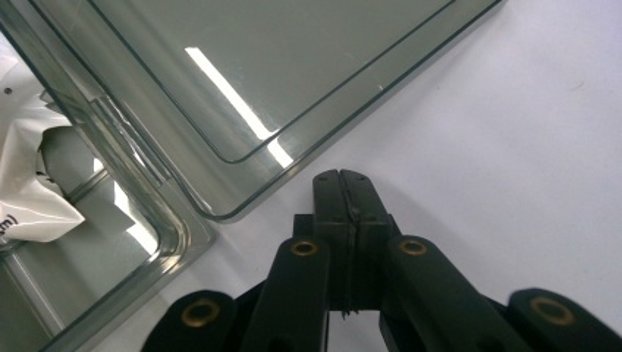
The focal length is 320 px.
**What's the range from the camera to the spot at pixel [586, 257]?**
Roughly 10.6 centimetres from the viewpoint.

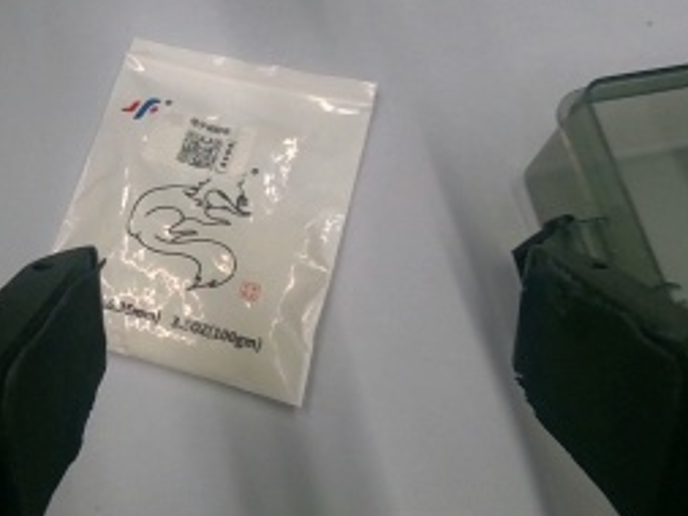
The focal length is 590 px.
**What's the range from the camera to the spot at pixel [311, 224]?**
Roughly 16.3 centimetres from the viewpoint.

